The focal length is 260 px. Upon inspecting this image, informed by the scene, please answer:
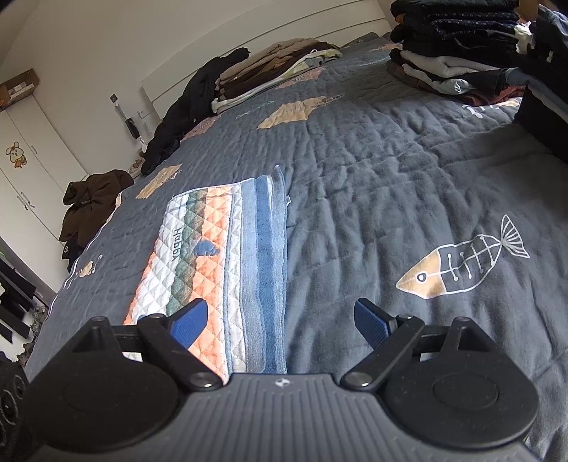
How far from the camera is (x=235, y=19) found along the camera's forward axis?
1.23 meters

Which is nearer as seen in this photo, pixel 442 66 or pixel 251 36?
pixel 442 66

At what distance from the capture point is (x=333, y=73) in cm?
87.1

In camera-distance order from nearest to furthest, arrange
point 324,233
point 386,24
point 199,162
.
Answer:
point 324,233 < point 199,162 < point 386,24

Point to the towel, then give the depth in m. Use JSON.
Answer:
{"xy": [213, 263], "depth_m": 0.330}

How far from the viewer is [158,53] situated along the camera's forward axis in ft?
4.58

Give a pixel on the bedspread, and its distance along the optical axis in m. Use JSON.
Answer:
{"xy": [372, 185], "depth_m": 0.316}

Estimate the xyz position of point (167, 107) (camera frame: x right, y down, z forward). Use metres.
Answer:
(-0.829, -0.960, 1.620)

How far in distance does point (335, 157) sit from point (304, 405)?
399 millimetres

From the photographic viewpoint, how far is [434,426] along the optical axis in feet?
0.12

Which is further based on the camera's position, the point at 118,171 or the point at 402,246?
the point at 118,171

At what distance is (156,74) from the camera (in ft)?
4.80

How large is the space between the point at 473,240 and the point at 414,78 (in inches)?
19.06

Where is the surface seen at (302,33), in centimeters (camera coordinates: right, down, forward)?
(13.1, -127.0, 126.5)

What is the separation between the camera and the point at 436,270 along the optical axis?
19.8 centimetres

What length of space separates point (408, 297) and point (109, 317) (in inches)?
18.66

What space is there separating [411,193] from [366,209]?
0.189 feet

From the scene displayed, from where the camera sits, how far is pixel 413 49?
0.47m

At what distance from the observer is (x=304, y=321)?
233 millimetres
